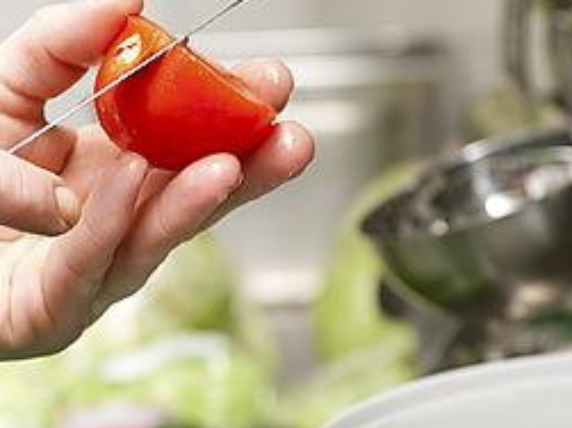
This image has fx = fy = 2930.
### Can I get the width of the stainless steel pot at (349, 133)?
The span of the stainless steel pot at (349, 133) from edge to edge is 0.9 feet.

### Which object, the red tomato half at (176, 103) or the stainless steel pot at (349, 133), has more distance to the camera?
Comparing the red tomato half at (176, 103) with the stainless steel pot at (349, 133), the object at greater depth is the stainless steel pot.

